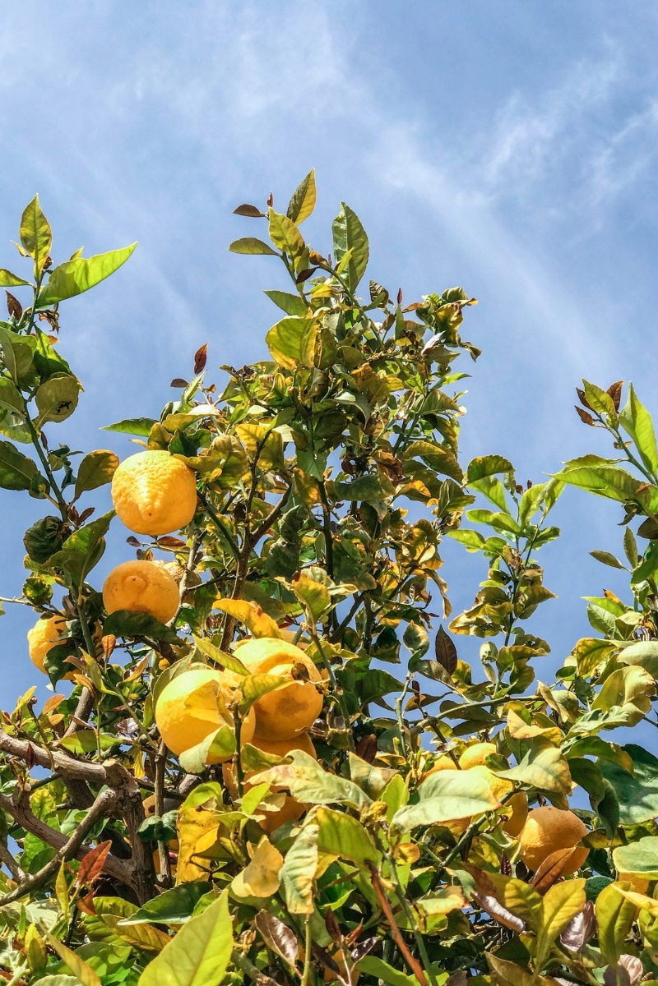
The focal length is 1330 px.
Taking its longest dimension, the ripe lemon at (285, 700) measures about four inches.
The range from the camera to the wilted leaf at (260, 873) is thirty-eight inches.
The ripe lemon at (285, 700) lies at roughly forty-eight inches from the camera.
